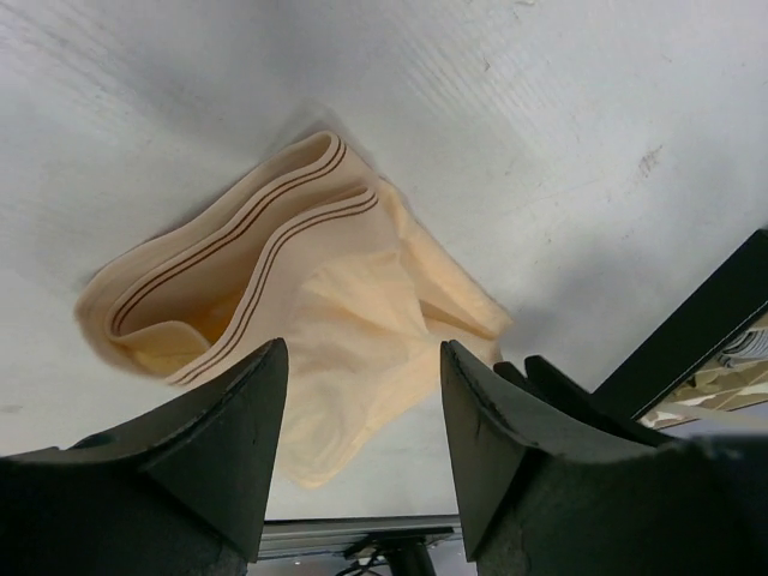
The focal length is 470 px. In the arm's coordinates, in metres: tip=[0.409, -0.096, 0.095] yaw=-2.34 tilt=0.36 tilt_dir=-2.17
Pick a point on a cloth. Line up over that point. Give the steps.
Cloth: pixel (310, 255)
Going straight down, the gripper lands at: (311, 213)
Offset right in the picture ≈ -0.005 m
Offset up in the picture ≈ -0.018 m
Picture right, in the arm's axes = (cos(yaw), sin(yaw)) = (cos(-2.34), sin(-2.34)) = (-0.696, -0.718)
Picture up, in the arm's axes = (-sin(yaw), cos(yaw)) = (0.718, -0.696)
Move = offset right × picture right + offset up × picture up = -0.005 × (-0.696, -0.718) + (-0.018) × (0.718, -0.696) = (-0.009, 0.016) m
Goal = tip + move = (0.409, -0.096) + (-0.009, 0.016) = (0.400, -0.080) m
Distance to move = √((-0.009)² + 0.016²) = 0.018 m
Lined up already (within 0.02 m)? 0.018 < 0.02, so yes
